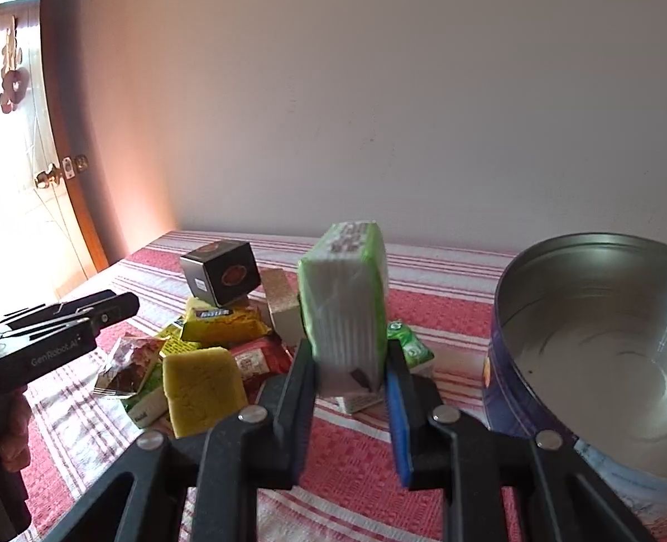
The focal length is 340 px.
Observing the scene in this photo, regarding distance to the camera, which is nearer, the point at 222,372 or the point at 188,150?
the point at 222,372

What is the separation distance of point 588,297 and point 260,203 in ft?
1.653

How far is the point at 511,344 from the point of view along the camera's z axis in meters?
0.248

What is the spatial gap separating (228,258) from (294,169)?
0.752 ft

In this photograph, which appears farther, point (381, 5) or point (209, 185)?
point (209, 185)

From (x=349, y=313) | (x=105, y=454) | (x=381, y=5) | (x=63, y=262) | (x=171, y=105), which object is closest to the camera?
(x=349, y=313)

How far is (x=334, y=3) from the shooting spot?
1.123ft

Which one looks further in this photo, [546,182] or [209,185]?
[209,185]

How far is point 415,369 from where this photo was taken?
0.771 ft

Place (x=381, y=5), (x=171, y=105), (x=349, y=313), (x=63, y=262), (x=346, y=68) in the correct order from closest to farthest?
(x=349, y=313), (x=381, y=5), (x=346, y=68), (x=171, y=105), (x=63, y=262)

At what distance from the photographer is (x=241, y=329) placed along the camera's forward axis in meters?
0.301

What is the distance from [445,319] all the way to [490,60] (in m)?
0.289

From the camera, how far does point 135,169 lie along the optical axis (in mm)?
696

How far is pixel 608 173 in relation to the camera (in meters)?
0.285

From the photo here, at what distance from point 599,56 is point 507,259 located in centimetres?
27.7

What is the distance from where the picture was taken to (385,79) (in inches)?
14.60

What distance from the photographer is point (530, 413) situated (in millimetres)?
137

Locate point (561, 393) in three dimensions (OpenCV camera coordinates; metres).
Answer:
(0.167, 0.092, 0.199)

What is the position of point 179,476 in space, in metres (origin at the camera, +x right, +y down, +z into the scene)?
(-0.040, 0.052, 0.069)

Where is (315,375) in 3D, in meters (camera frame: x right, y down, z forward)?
(-0.006, 0.036, 0.114)

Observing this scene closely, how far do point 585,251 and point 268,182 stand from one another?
1.530 feet

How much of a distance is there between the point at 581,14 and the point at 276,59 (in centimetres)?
41.1

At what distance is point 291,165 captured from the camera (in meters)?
0.505
